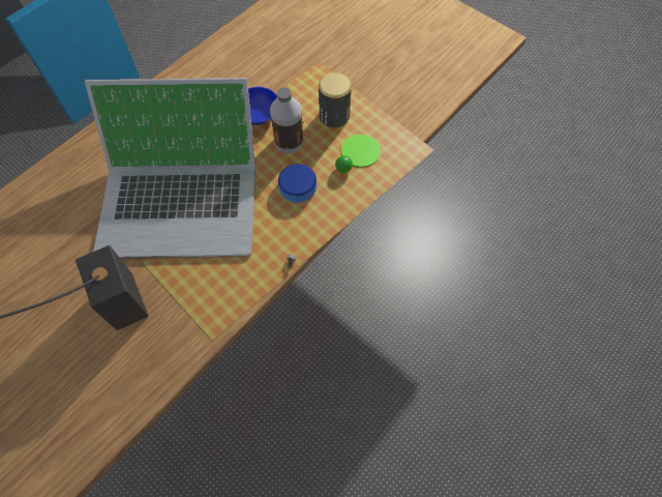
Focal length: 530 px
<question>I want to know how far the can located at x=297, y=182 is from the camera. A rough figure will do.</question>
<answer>116 cm</answer>
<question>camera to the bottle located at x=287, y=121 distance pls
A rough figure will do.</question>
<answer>114 cm</answer>
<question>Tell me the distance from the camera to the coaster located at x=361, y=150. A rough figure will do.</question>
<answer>124 cm</answer>
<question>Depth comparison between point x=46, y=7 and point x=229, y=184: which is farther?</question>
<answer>point x=46, y=7</answer>
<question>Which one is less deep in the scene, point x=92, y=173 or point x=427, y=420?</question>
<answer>point x=92, y=173</answer>
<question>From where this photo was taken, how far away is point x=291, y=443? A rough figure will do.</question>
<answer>184 cm</answer>
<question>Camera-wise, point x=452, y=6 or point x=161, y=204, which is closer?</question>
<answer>point x=161, y=204</answer>
